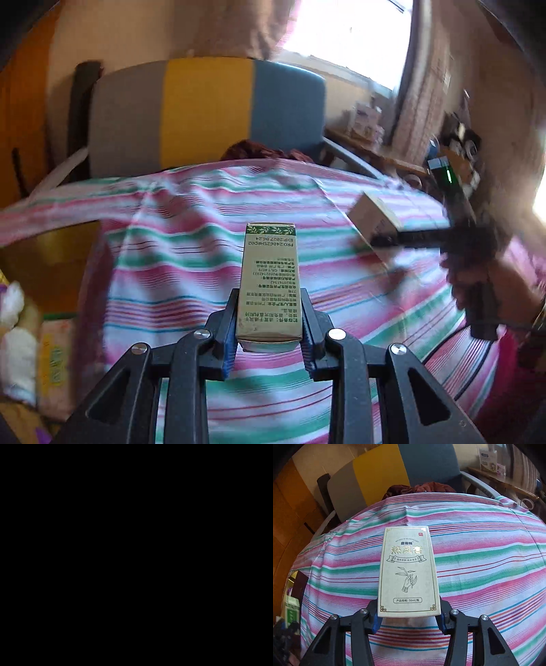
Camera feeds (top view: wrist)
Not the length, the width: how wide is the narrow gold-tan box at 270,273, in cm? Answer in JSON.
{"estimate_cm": 2.9}

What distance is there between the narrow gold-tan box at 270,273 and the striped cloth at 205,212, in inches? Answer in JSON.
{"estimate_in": 7.8}

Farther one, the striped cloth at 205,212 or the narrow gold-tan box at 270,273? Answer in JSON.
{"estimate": "striped cloth"}

